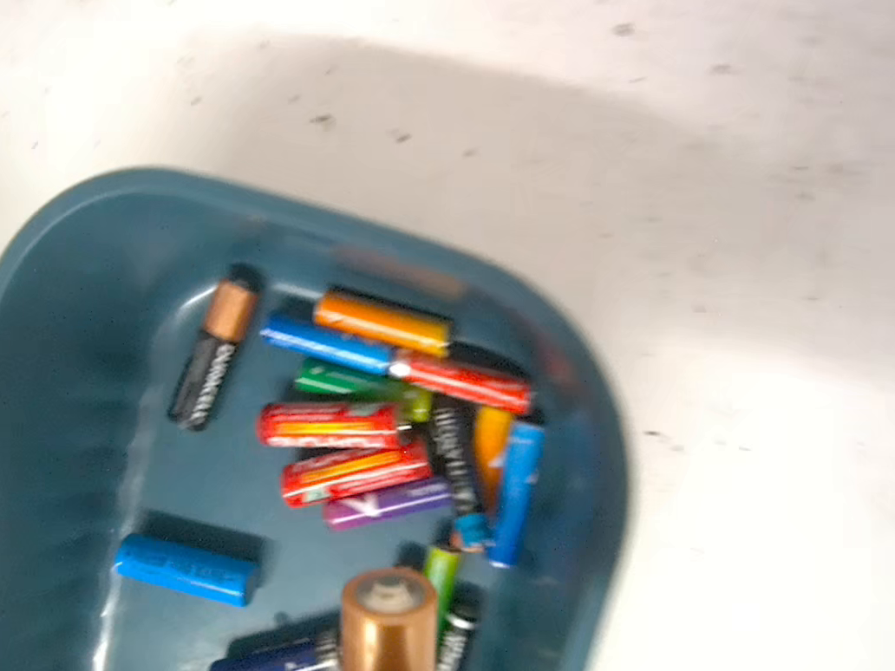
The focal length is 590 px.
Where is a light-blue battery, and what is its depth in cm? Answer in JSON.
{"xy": [524, 447], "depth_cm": 17.3}
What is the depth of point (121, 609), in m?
0.213
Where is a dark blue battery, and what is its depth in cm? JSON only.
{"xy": [293, 664], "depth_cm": 19.5}
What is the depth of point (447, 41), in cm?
18.0
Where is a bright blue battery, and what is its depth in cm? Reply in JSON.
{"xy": [189, 570], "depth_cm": 19.6}
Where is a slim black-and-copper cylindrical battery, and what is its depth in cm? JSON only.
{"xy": [385, 646], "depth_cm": 8.1}
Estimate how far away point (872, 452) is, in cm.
16.7
